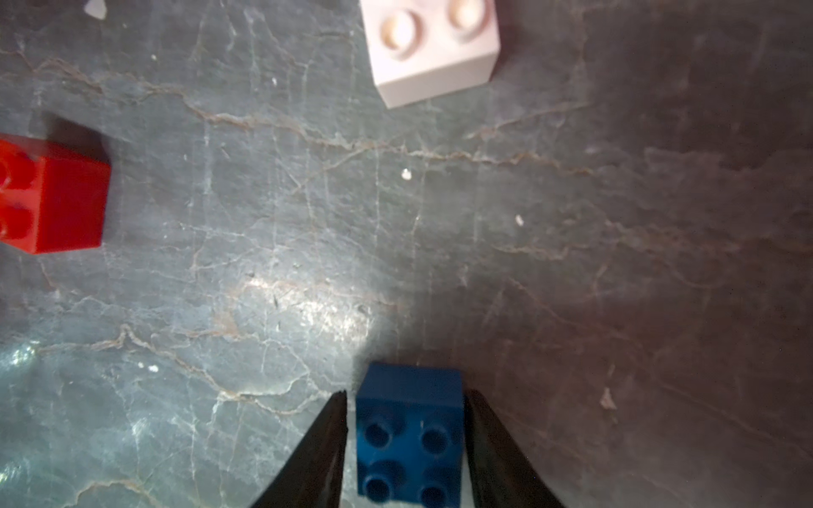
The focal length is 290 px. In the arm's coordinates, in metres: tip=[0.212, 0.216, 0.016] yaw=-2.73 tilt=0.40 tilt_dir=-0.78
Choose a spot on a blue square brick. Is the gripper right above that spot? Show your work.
Blue square brick: pixel (409, 436)
Going straight down, the gripper lands at: (403, 411)
Offset right in the image ≈ 0.004 m
Offset up in the image ≈ 0.002 m
Image right, in the arm's axes = (cos(yaw), sin(yaw)) = (cos(-2.73), sin(-2.73)) = (-0.916, -0.400)
Image up, in the arm's axes = (-sin(yaw), cos(yaw)) = (0.400, -0.916)
Move = offset right × image right + offset up × image up = 0.004 × (-0.916, -0.400) + 0.002 × (0.400, -0.916) = (-0.003, -0.003) m
Goal = tip + move = (0.212, 0.216) + (-0.003, -0.003) = (0.209, 0.213) m
Distance to move = √((-0.003)² + (-0.003)²) = 0.004 m
Lined up (within 0.02 m)? 0.004 < 0.02, so yes
